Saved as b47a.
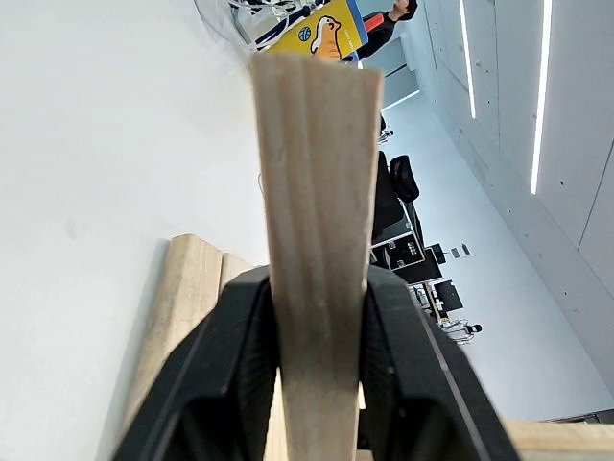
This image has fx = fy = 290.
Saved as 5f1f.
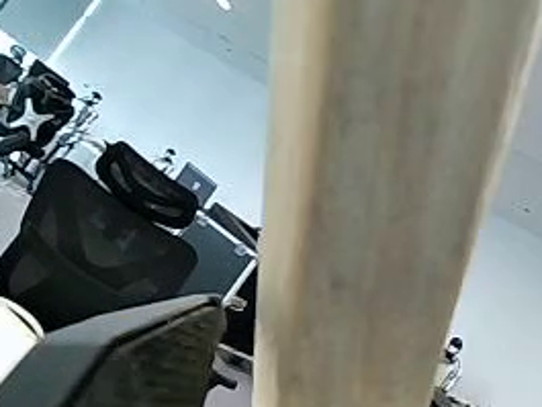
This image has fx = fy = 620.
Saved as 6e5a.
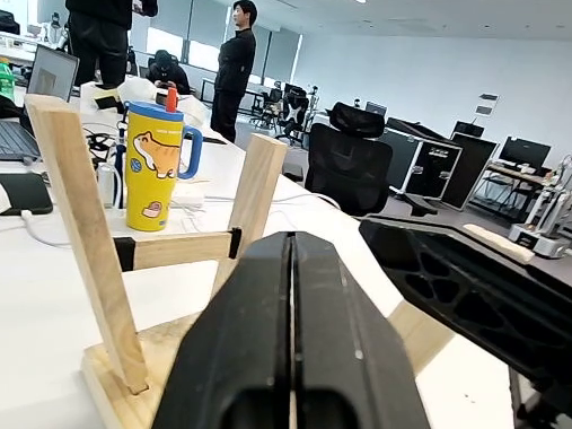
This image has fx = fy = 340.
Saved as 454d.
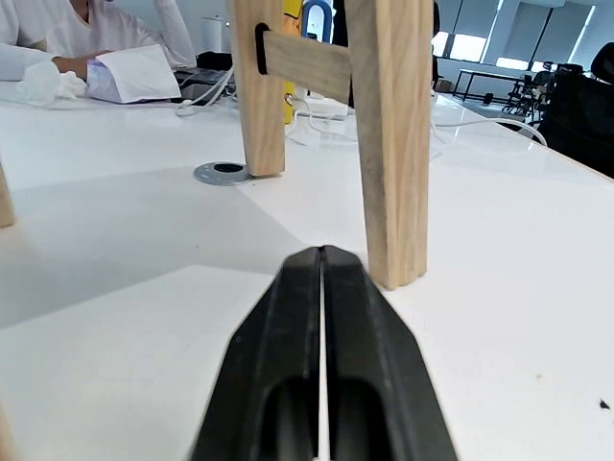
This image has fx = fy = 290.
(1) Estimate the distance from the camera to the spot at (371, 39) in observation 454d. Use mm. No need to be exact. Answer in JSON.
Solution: {"value_mm": 119}
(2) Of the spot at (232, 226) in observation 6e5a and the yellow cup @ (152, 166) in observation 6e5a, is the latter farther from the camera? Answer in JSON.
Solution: {"value": true}
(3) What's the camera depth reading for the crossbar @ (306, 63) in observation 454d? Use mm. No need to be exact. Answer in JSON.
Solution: {"value_mm": 178}
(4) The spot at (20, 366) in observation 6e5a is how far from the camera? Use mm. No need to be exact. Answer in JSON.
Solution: {"value_mm": 309}
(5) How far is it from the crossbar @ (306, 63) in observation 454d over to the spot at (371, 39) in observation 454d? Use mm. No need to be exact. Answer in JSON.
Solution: {"value_mm": 71}
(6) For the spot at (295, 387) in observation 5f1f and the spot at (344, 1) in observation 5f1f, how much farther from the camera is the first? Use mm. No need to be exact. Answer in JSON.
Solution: {"value_mm": 25}
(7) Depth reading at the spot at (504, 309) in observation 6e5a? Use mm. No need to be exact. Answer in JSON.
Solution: {"value_mm": 105}
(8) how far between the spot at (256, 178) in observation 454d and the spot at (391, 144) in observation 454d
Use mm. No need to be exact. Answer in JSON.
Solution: {"value_mm": 190}
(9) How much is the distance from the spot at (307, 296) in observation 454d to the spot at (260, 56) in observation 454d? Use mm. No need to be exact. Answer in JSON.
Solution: {"value_mm": 224}
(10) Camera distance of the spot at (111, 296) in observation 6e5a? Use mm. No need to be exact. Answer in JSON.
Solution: {"value_mm": 235}
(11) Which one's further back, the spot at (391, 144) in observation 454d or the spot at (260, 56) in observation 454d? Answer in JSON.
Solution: {"value": "spot at (260, 56) in observation 454d"}
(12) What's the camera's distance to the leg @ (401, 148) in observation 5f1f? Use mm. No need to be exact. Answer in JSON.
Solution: {"value_mm": 69}
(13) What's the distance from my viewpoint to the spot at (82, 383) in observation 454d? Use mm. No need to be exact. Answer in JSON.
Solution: {"value_mm": 111}
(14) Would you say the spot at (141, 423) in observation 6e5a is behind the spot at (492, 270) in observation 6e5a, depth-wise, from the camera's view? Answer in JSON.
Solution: {"value": true}
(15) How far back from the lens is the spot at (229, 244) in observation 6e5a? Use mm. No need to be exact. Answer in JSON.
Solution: {"value_mm": 310}
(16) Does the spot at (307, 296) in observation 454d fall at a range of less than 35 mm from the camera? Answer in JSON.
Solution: {"value": false}
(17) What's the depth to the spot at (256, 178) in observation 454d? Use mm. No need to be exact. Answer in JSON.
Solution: {"value_mm": 301}
